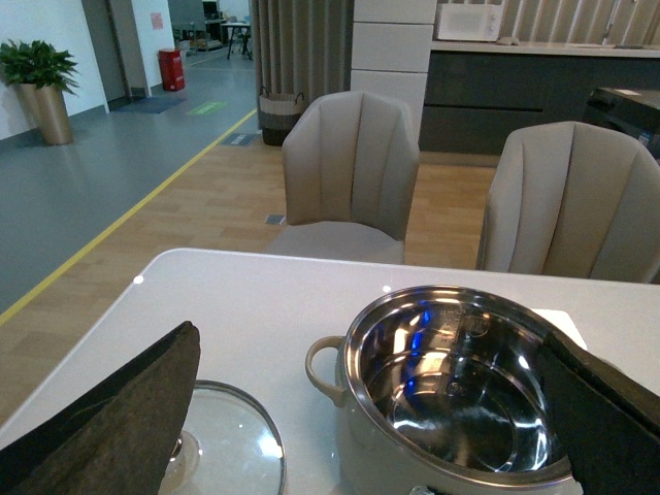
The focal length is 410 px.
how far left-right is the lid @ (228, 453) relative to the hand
4.7 inches to the left, more or less.
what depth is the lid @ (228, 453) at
About 17.8 inches from the camera.
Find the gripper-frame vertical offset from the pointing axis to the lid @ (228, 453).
Target offset 13.6 inches down.
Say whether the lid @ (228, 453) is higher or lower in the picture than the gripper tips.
In the picture, the lid @ (228, 453) appears lower than the gripper tips.
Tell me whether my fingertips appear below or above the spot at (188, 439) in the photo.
In the photo, the fingertips are above the spot at (188, 439).
